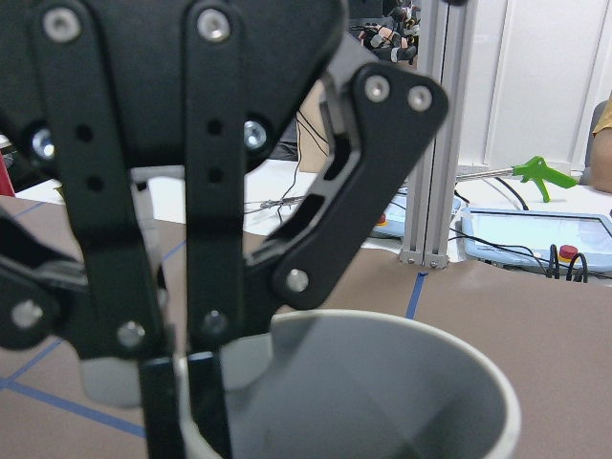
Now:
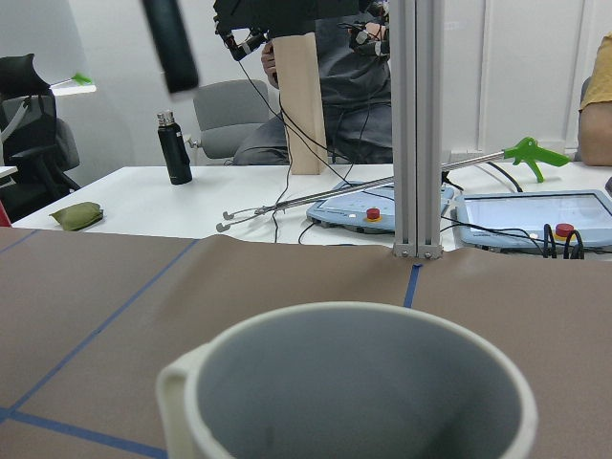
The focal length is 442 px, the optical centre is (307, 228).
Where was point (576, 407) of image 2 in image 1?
[571, 428]
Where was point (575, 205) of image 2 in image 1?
[580, 228]
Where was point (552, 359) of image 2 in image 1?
[550, 378]
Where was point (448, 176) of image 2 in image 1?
[455, 188]
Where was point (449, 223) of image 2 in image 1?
[454, 234]
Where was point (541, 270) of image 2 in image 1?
[544, 290]
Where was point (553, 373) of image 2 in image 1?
[551, 392]
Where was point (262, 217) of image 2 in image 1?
[267, 211]
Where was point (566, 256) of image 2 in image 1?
[569, 278]
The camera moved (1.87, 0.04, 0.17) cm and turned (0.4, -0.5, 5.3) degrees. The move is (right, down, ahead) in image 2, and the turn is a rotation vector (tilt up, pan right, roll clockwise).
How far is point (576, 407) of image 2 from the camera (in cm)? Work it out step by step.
In image 1: (571, 428)
Lens distortion: small
Without the rotation = (571, 428) rotated by (-0.4, 0.5, -5.3) degrees = (595, 407)
Parallax in x = 595 - 576 = 19 px
Pixels from centre = 595 - 307 = 288 px
Depth = (focal length × move right - pixels from centre × move ahead) / parallax = (442 × 1.87 - 288 × 0.17) / 19 = (826.54 - 48.96) / 19 = 777.58 / 19 = 40.9 cm
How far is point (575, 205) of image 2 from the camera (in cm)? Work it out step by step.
In image 1: (580, 228)
Lens distortion: small
Without the rotation = (580, 228) rotated by (-0.4, 0.5, -5.3) degrees = (584, 206)
Parallax in x = 584 - 575 = 9 px, too small to triangulate
Estimated depth ≈ 89.9 cm
